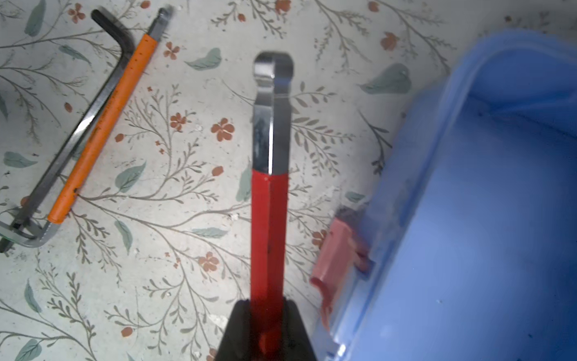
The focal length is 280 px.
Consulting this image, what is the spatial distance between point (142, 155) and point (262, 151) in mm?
170

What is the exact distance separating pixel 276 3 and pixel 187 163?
0.420 feet

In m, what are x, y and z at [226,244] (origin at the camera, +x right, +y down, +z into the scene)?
(-0.049, 0.046, 0.212)

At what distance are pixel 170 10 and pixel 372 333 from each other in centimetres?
26.6

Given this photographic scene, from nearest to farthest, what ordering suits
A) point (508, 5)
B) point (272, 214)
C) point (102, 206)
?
point (272, 214) → point (508, 5) → point (102, 206)

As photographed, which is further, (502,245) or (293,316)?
(502,245)

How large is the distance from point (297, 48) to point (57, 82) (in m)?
0.19

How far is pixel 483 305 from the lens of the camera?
205 millimetres

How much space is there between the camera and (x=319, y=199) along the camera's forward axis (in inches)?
8.02

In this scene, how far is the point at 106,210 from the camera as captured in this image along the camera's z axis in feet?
0.70

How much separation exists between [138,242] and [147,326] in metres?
0.07

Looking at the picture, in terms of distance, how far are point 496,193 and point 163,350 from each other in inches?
10.64

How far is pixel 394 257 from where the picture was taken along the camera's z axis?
131 mm

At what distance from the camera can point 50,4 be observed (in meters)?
0.19

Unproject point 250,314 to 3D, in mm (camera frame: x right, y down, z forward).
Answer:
(-12, 38, 87)

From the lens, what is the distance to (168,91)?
199 mm

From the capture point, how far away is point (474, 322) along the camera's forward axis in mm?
207

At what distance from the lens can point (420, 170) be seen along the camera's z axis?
4.98 inches

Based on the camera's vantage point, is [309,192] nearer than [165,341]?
Yes

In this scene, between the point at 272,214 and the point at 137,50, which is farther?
the point at 137,50

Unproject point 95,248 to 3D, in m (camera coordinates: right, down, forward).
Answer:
(-0.159, 0.052, 0.219)

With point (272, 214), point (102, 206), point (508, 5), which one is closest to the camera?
point (272, 214)

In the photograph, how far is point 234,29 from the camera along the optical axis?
0.627 ft
